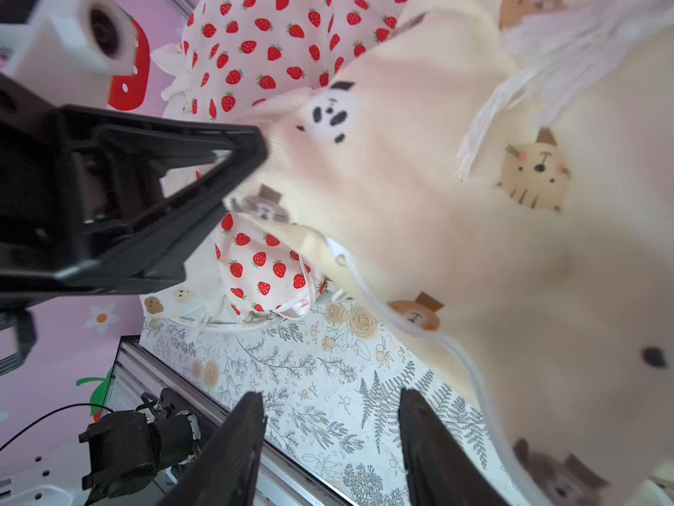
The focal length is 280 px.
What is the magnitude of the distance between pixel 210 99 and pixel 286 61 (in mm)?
90

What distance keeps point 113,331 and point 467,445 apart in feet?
2.388

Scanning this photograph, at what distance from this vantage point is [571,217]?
12.9cm

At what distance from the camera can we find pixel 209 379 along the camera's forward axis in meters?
0.472

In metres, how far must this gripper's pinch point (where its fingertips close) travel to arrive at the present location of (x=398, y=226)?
0.076

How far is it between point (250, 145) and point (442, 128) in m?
0.089

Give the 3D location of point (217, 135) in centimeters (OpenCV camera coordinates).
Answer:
(-5.1, -4.7, 11.9)

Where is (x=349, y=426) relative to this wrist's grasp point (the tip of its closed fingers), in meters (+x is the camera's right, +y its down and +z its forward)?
(0.016, 0.141, 0.242)

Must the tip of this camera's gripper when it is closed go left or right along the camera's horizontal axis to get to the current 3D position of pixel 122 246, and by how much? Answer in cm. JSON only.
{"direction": "left", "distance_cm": 8.0}

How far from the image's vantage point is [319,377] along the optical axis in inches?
14.56

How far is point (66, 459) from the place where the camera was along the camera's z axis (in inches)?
11.79

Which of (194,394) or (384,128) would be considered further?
(194,394)

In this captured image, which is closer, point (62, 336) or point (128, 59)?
point (128, 59)

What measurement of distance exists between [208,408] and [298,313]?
246 millimetres

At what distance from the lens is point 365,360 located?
342 millimetres

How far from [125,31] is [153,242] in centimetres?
8.5

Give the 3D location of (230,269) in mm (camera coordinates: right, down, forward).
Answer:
(-130, 18, 341)

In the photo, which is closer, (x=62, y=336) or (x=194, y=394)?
(x=194, y=394)

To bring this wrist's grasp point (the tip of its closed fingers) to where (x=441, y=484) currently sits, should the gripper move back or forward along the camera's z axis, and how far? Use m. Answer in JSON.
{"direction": "back", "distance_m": 0.032}

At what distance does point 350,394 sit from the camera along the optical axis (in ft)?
1.130

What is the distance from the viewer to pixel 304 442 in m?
0.362

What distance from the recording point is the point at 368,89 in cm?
13.5

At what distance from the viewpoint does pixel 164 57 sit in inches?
15.39

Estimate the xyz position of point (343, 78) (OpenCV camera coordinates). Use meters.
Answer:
(0.003, -0.080, 0.138)

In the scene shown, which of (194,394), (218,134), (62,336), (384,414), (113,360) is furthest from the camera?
(113,360)

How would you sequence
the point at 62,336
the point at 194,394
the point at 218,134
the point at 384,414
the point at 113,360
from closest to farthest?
the point at 218,134, the point at 384,414, the point at 194,394, the point at 62,336, the point at 113,360

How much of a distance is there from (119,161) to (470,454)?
13.47 inches
